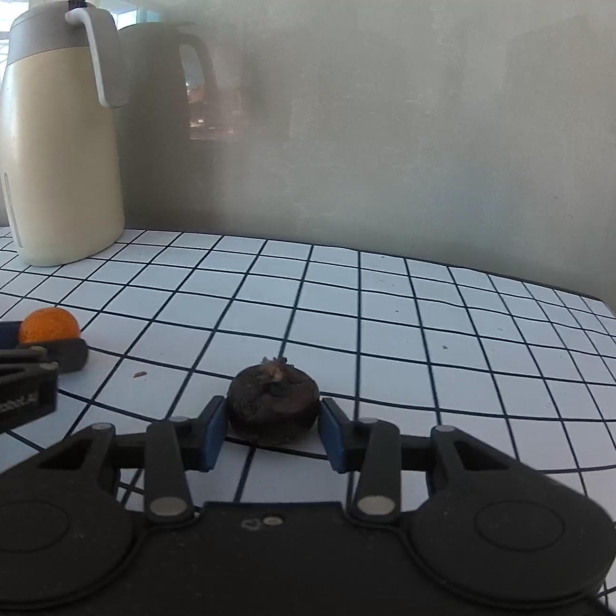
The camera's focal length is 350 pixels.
Operator: Were the dark brown fruit seen at (272,398) and the jug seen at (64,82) swapped, would the camera then see the dark brown fruit seen at (272,398) to the left or right of the jug?
Robot: left
Operator: A tray lid slides in from the camera's right side. Which is hidden last: the jug or the dark brown fruit seen at (272,398)?
Robot: the jug
Operator: Using the usual image convention with the origin at the top-left corner, which has a greater row index: the dark brown fruit seen at (272,398) or the jug?
Robot: the dark brown fruit
